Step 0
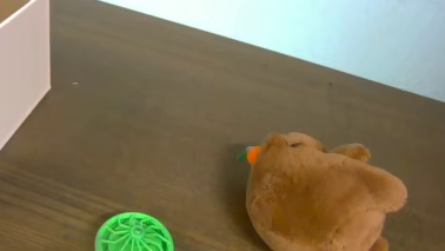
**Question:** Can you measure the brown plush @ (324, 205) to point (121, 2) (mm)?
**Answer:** 493

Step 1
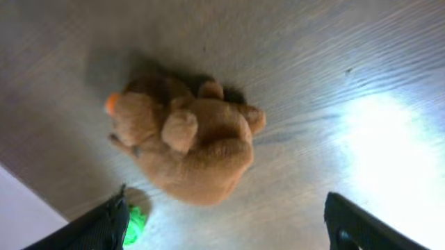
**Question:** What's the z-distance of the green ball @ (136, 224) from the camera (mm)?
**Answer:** 267

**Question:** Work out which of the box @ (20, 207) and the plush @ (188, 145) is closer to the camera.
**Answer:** plush

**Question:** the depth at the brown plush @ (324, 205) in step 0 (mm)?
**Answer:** 257

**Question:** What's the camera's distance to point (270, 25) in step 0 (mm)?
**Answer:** 613

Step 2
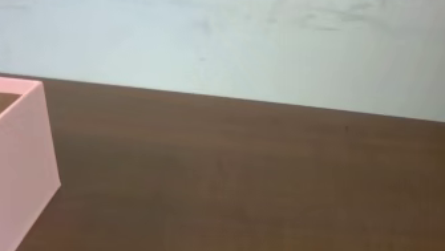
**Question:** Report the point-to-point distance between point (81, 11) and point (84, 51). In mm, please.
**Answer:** 54

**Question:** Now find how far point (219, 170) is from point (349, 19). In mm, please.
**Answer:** 275

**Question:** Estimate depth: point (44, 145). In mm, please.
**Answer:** 387

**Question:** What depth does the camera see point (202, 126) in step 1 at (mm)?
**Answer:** 158

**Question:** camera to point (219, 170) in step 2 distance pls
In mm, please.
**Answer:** 461

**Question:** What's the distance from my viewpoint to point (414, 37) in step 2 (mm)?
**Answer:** 563

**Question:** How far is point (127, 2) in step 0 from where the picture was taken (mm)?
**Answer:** 615

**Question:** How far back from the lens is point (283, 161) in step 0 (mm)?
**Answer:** 288

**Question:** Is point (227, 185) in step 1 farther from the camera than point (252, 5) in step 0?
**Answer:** no

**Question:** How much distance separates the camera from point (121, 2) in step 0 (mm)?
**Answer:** 615

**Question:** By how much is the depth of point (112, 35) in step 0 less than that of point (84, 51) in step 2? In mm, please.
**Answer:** 110

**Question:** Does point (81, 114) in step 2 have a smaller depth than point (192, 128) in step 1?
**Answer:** no

